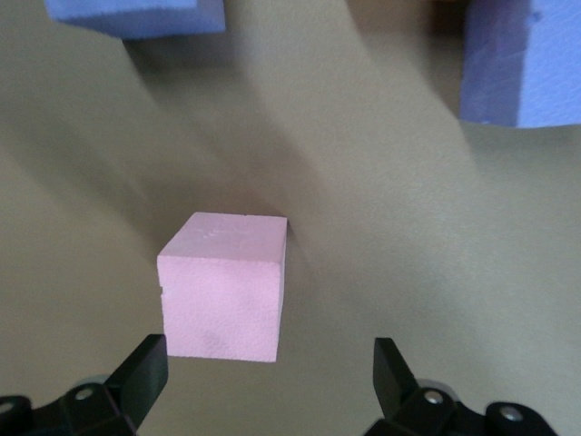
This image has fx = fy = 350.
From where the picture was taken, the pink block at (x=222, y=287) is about 7in away.
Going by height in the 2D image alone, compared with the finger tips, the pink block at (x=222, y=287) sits higher.
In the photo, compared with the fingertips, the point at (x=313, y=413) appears lower.
